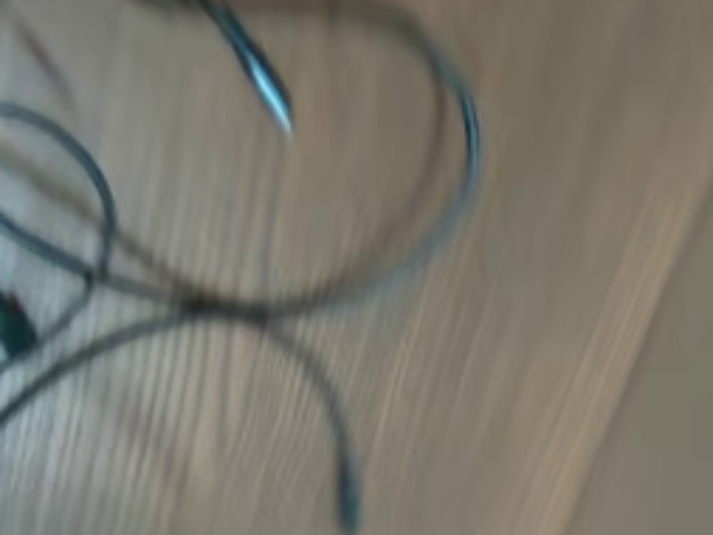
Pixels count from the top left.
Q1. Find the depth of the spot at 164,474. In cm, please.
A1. The depth is 38.0 cm.

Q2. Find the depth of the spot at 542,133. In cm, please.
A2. The depth is 42.9 cm.

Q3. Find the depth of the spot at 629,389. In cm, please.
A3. The depth is 54.2 cm.

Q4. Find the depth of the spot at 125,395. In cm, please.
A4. The depth is 35.5 cm.

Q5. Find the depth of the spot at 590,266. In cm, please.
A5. The depth is 48.3 cm.

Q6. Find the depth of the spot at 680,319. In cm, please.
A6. The depth is 52.4 cm.

